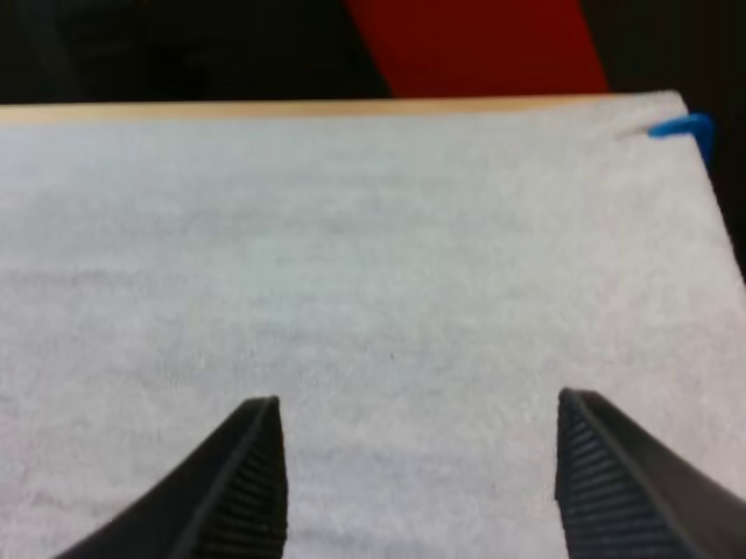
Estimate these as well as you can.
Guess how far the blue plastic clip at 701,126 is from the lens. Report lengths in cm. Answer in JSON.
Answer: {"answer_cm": 61.6}
